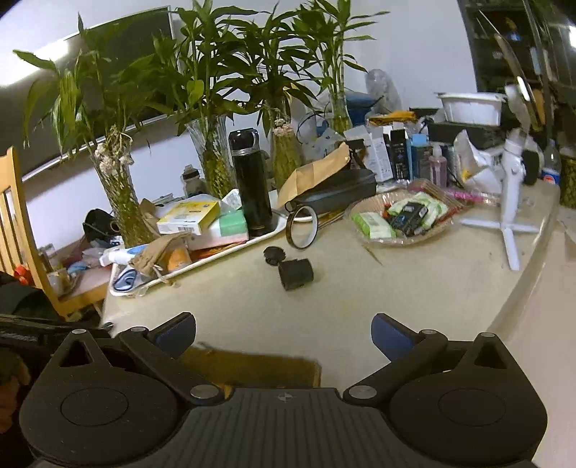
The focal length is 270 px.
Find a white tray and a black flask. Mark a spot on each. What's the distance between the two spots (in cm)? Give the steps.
White tray: at (240, 244), depth ≈ 55.6 cm
Black flask: at (251, 183), depth ≈ 56.4 cm
Gap in the image plane ≈ 13.3 cm
Depth gap = 56.4 − 55.6 = 0.8 cm
Distance = √(gap in the image plane² + depth gap²) = √(13.3² + 0.8²) = 13.3 cm
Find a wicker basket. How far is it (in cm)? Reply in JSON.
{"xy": [396, 241], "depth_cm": 45.6}
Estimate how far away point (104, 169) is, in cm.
38.6
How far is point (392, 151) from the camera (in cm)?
72.1
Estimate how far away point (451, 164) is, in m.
0.607
